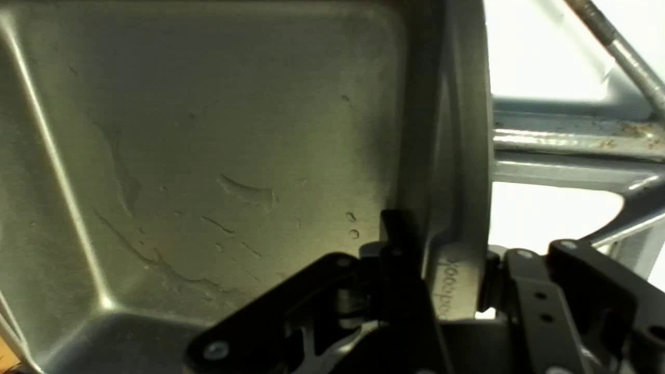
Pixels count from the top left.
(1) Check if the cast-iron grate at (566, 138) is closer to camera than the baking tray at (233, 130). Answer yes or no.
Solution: No.
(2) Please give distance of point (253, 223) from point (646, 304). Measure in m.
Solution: My estimate is 0.153m.
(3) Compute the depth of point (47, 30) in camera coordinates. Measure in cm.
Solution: 16.6cm from the camera.
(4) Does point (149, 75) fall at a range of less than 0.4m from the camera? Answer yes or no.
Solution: Yes.
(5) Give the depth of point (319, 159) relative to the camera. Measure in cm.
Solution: Estimated at 16.7cm.
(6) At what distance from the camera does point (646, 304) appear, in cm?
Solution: Close to 9.8cm.
